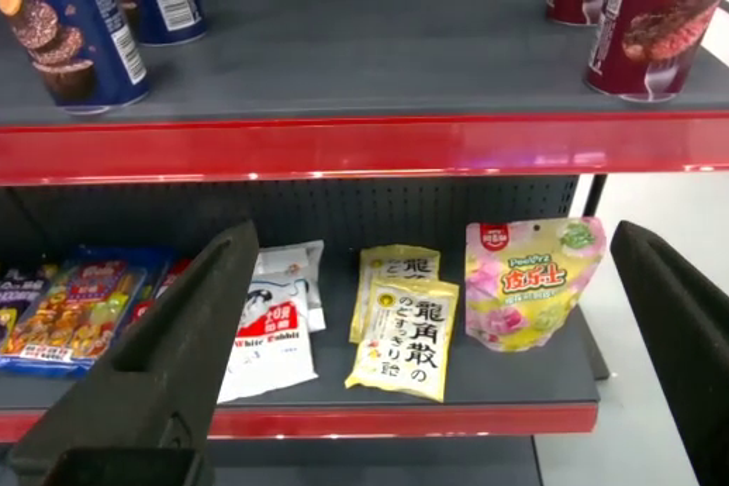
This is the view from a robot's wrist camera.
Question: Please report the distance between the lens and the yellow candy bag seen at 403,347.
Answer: Its depth is about 652mm.

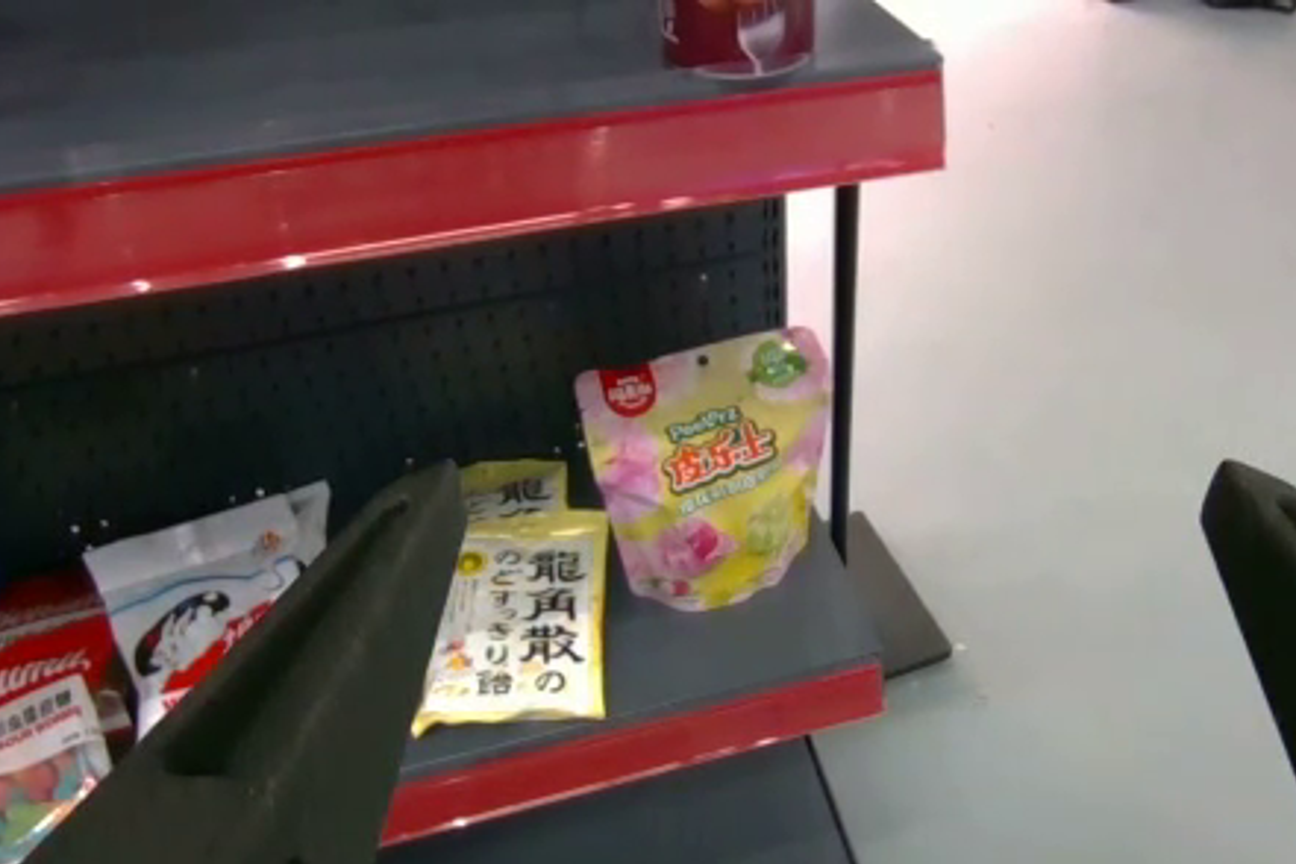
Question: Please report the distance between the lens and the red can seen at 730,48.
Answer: Its depth is about 387mm.

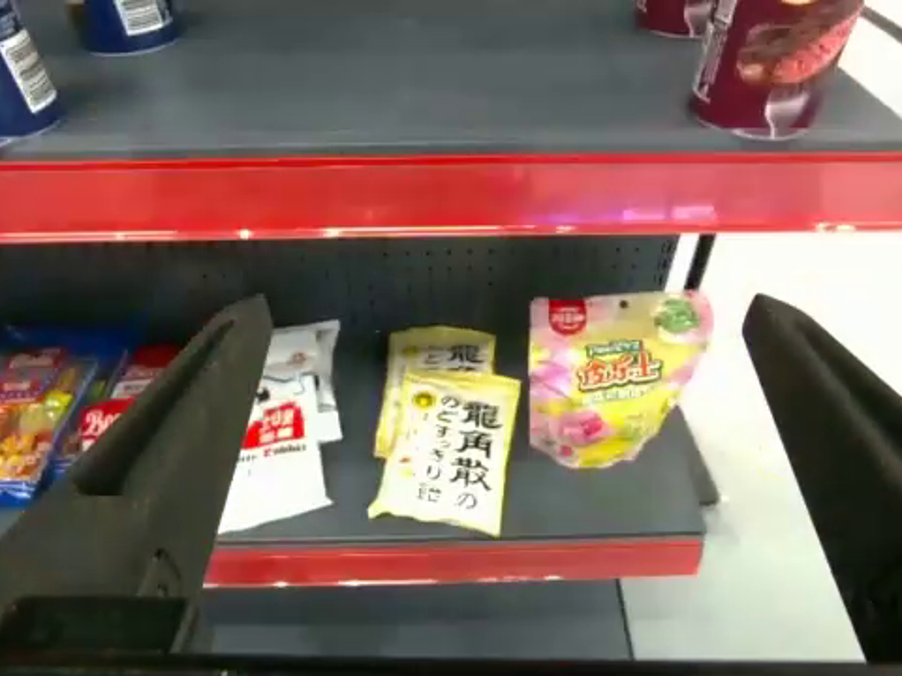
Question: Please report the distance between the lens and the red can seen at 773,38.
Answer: Its depth is about 284mm.

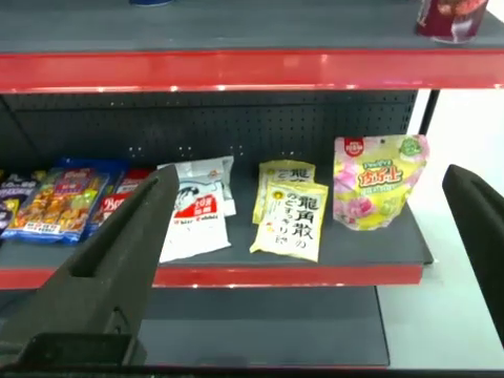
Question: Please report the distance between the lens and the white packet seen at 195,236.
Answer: Its depth is about 693mm.

